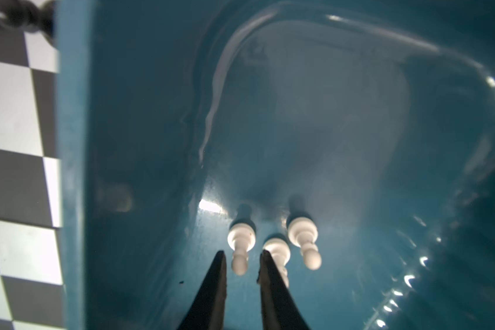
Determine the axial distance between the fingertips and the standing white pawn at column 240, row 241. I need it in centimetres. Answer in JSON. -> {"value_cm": 1.2}
